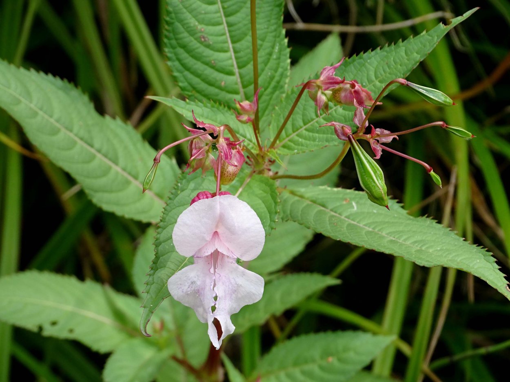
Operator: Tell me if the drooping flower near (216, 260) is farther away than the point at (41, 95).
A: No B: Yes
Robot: A
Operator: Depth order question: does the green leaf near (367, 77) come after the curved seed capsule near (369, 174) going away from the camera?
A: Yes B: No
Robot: A
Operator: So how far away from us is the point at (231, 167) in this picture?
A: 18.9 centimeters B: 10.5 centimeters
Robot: A
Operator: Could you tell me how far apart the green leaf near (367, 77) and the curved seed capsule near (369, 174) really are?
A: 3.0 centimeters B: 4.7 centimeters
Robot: B
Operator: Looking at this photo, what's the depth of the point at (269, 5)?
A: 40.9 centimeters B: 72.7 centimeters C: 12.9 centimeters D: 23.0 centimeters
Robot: D
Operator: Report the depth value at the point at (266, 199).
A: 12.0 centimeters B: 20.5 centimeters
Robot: B
